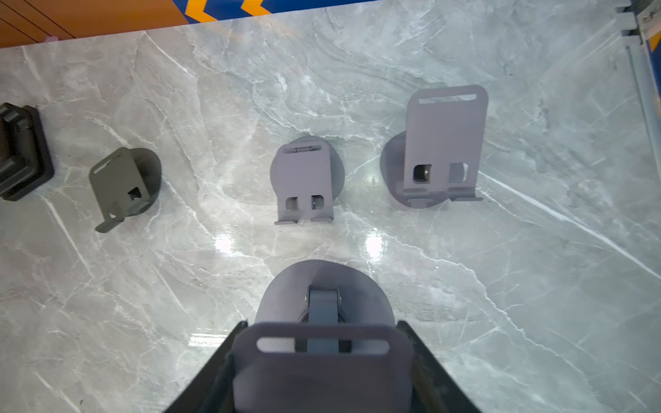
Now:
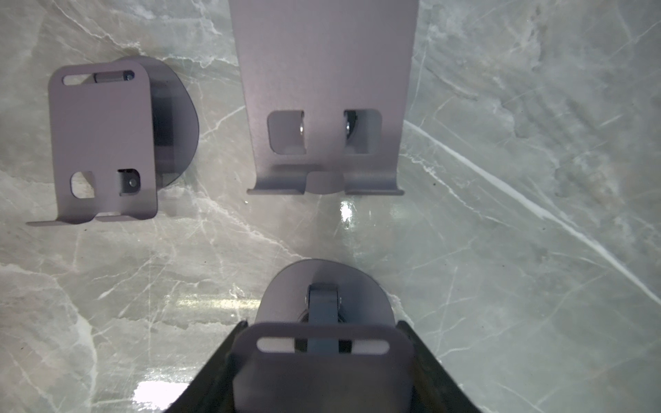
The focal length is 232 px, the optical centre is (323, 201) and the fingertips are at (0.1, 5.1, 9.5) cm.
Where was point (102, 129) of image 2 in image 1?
[303, 174]
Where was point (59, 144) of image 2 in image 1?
[279, 182]
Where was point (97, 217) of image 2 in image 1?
[299, 221]
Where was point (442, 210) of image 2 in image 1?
[496, 216]
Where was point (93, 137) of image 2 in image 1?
[298, 179]
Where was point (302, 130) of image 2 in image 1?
[427, 172]
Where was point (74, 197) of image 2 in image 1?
[287, 210]
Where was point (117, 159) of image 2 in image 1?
[312, 190]
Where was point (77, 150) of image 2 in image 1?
[291, 185]
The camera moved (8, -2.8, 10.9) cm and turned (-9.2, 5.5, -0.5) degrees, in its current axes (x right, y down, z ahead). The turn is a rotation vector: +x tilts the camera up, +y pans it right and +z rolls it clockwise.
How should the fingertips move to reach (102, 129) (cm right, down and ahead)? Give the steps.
Match in image 1: (303, 174)
Lens distortion: small
Without the rotation = (303, 174) rotated by (9.2, -5.5, 0.5) degrees = (280, 134)
Disparity in x = 280 - 102 = 178 px
Pixels from centre = 280 - 323 = -43 px
Depth = (focal length * move right - pixels from centre * move ahead) / disparity = (232 * 8 - (-43) * 10.9) / 178 = (1856 - (-468.7)) / 178 = 2324.7 / 178 = 13.1 cm
Right of the camera ≈ -12.5 cm
Down from the camera ≈ -3.8 cm
Offset = (right, down, depth) - fingertips = (-12.5, -3.8, 13.1) - (0.1, 5.1, 9.5) = (-12.6, -8.9, 3.6) cm
Is that point where the fingertips would close? no
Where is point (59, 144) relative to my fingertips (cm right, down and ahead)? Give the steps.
Match in image 1: (279, 182)
Lens distortion: small
Without the rotation = (279, 182) rotated by (9.2, -5.5, 0.5) degrees = (254, 142)
Disparity in x = 254 - 59 = 195 px
Pixels from centre = 254 - 323 = -69 px
Depth = (focal length * move right - pixels from centre * move ahead) / disparity = (232 * 8 - (-69) * 10.9) / 195 = (1856 - (-752.1)) / 195 = 2608.1 / 195 = 13.4 cm
Right of the camera ≈ -15.3 cm
Down from the camera ≈ -3.1 cm
Offset = (right, down, depth) - fingertips = (-15.3, -3.1, 13.4) - (0.1, 5.1, 9.5) = (-15.4, -8.2, 3.9) cm
Is that point where the fingertips would close? no
